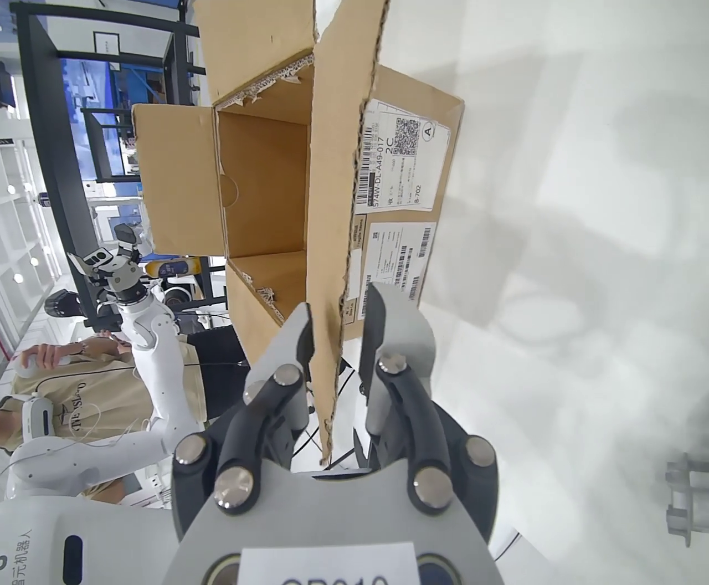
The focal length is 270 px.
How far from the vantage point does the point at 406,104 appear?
7.90 inches

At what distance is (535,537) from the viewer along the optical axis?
0.874ft

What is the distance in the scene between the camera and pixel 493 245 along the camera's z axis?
0.811ft

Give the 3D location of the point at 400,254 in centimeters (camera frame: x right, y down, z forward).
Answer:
(5.5, -3.7, 27.5)

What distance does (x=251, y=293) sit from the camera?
35.0 cm

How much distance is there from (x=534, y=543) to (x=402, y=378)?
1.193ft

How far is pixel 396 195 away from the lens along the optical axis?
0.780 ft

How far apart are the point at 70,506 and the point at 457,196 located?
66.3 centimetres

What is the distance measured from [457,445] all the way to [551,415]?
0.24 meters

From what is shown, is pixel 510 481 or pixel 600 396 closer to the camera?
pixel 600 396

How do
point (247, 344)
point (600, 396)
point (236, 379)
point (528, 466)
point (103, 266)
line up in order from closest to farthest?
point (600, 396), point (528, 466), point (247, 344), point (103, 266), point (236, 379)

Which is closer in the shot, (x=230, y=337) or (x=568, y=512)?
(x=568, y=512)

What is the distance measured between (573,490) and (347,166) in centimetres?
33.4

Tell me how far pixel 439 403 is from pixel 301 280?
256mm

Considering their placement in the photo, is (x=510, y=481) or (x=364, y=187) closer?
(x=364, y=187)

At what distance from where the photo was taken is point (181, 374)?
0.64 metres

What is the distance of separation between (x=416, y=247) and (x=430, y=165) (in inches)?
3.24

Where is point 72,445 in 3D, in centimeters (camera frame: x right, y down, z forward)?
(-55.1, 30.8, 49.7)

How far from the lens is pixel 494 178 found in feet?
0.77

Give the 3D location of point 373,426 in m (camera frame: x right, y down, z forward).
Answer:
(0.009, 0.045, 0.088)

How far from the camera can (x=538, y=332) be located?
0.752 feet

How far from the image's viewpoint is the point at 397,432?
0.08 m

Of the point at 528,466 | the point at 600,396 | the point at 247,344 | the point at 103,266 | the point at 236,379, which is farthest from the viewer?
the point at 236,379
